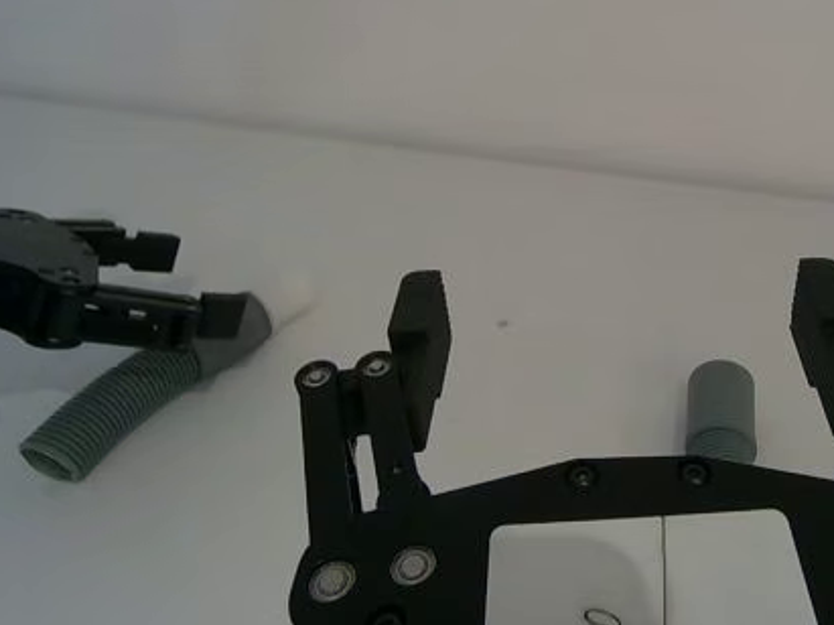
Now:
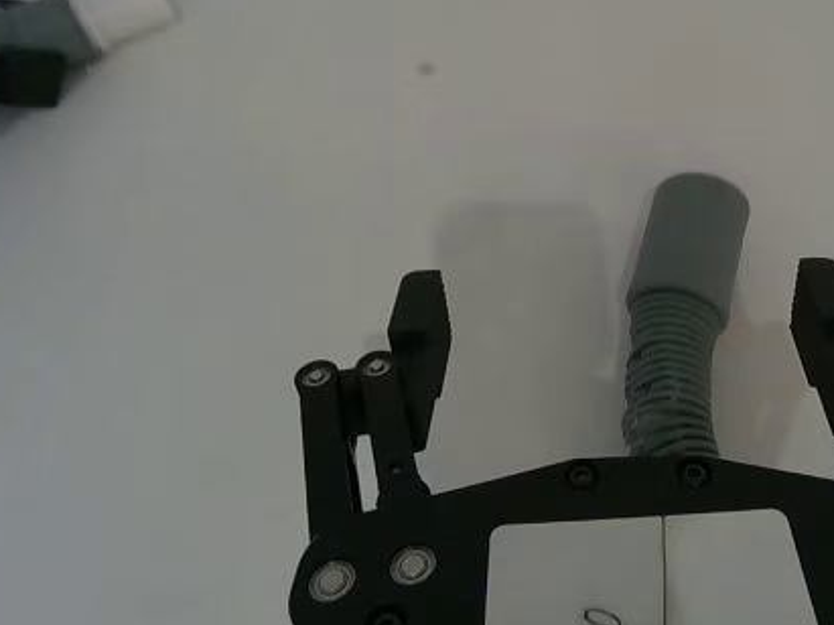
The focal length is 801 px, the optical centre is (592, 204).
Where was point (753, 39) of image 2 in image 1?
[726, 294]
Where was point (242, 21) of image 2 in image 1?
[368, 303]
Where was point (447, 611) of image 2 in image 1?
on the gripper
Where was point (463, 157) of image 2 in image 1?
[545, 381]
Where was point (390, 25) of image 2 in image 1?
[476, 300]
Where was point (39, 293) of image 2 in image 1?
[252, 491]
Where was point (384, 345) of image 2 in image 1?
hidden
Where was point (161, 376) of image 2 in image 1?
hidden
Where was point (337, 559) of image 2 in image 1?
on the gripper
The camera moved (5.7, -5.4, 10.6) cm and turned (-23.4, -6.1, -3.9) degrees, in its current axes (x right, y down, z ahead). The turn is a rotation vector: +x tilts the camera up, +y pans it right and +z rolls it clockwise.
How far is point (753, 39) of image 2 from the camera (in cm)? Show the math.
Same point in image 1: (726, 294)
Lens distortion: small
With the camera's turn undone = (726, 294) rotated by (23.4, 6.1, 3.9) degrees = (828, -30)
Parallax in x = 828 - 753 = 75 px
Pixels from centre = 828 - 592 = 236 px
Depth = (focal length × move right - pixels from centre × move ahead) / parallax = (801 × 5.7 - 236 × 10.6) / 75 = (4565.7 - 2501.6) / 75 = 2064.1 / 75 = 27.5 cm
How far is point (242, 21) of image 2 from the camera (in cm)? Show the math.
Same point in image 1: (368, 303)
Lens distortion: small
With the camera's turn undone = (368, 303) rotated by (23.4, 6.1, 3.9) degrees = (457, -43)
Parallax in x = 457 - 242 = 215 px
Pixels from centre = 457 - 592 = -135 px
Depth = (focal length × move right - pixels from centre × move ahead) / parallax = (801 × 5.7 - (-135) × 10.6) / 215 = (4565.7 - (-1431)) / 215 = 5996.7 / 215 = 27.9 cm
